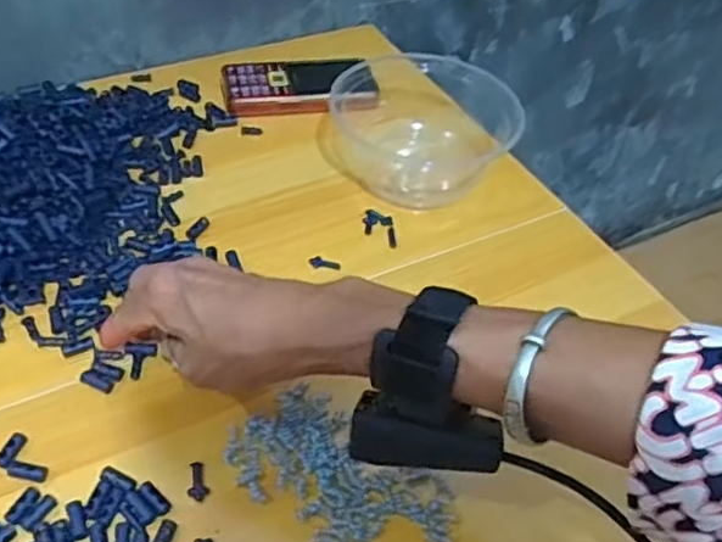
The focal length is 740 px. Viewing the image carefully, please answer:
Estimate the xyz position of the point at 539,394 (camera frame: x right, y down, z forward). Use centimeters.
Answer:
(6.8, 4.7, 28.4)

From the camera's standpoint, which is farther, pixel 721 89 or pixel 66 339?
pixel 721 89

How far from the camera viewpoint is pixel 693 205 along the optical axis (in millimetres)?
1375

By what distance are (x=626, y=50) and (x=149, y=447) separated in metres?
0.826

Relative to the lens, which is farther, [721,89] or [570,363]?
[721,89]

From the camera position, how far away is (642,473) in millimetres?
268

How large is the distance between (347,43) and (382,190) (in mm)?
240

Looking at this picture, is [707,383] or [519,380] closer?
[707,383]

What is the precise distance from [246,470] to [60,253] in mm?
194

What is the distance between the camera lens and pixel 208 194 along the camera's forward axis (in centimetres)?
53.9

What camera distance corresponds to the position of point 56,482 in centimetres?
36.8

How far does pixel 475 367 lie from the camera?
29.5 cm

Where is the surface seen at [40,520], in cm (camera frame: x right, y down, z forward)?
(-15.5, 12.1, 35.3)

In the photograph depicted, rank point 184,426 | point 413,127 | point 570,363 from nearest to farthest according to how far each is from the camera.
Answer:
point 570,363 < point 184,426 < point 413,127

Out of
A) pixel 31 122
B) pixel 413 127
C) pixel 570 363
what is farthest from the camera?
pixel 413 127

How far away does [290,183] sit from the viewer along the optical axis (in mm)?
562

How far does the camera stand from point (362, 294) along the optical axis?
1.094 ft

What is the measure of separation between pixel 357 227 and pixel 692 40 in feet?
2.379

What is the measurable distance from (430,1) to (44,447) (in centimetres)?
58.2

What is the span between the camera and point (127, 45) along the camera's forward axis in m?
0.636

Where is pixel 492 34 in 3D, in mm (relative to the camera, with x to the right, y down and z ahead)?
(147, -264, 840)

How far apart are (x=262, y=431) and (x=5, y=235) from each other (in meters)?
0.208

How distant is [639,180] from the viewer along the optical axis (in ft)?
3.984
